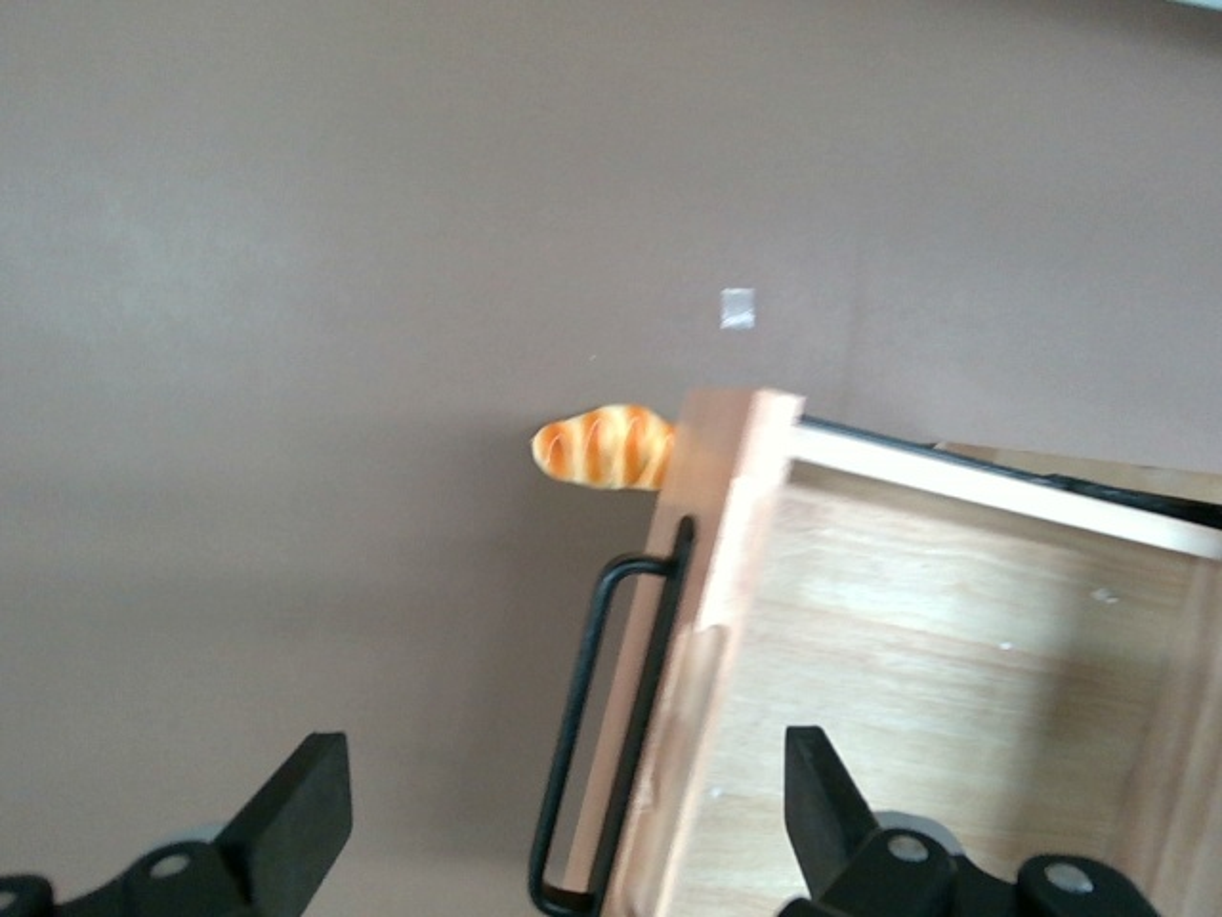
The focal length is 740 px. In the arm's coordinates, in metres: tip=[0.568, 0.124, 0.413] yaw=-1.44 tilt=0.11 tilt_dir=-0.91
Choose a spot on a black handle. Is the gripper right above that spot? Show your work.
Black handle: at (638, 725)
Where the gripper would land: (546, 480)
Error right in the picture ≈ 0.034 m
Error up in the picture ≈ -0.069 m
Picture right, in the arm's axes = (cos(yaw), sin(yaw)) = (cos(-1.44), sin(-1.44)) = (0.130, -0.991)
Picture up, in the arm's axes = (-sin(yaw), cos(yaw)) = (0.991, 0.130)
Move = error right × picture right + error up × picture up = 0.034 × (0.130, -0.991) + (-0.069) × (0.991, 0.130) = (-0.064, -0.043) m
Target = tip + move = (0.568, 0.124) + (-0.064, -0.043) = (0.504, 0.081) m
Distance to move = √((-0.064)² + (-0.043)²) = 0.077 m
Lined up (within 0.02 m)? 0.077 ≥ 0.02, so no
